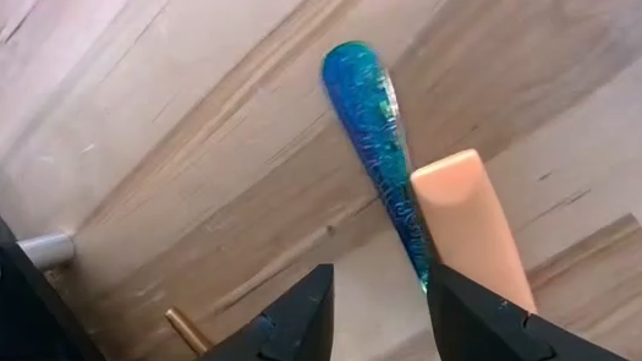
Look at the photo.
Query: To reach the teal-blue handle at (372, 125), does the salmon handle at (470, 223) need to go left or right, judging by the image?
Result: Left.
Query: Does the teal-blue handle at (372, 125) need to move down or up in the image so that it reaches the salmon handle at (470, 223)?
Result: Down.
